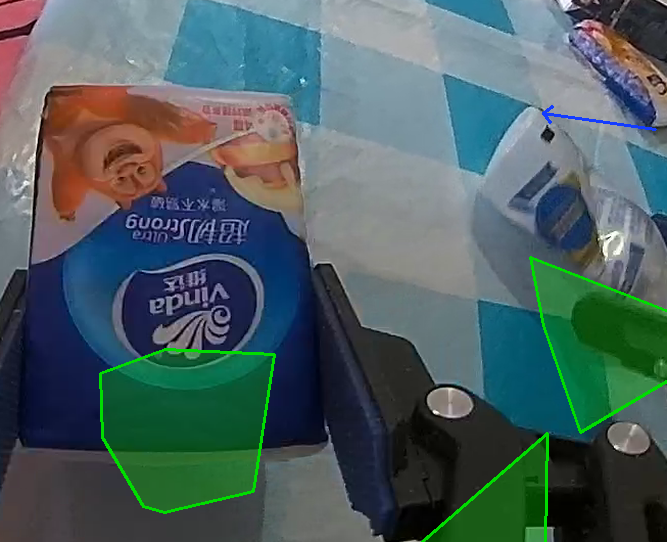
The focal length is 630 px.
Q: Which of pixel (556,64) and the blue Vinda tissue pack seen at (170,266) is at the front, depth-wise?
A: The blue Vinda tissue pack seen at (170,266).
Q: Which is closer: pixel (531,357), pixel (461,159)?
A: Pixel (531,357).
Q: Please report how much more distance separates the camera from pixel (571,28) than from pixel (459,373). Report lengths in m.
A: 0.160 meters.
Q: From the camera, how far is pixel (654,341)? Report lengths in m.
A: 0.177 meters.
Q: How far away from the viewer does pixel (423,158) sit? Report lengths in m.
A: 0.226 meters.
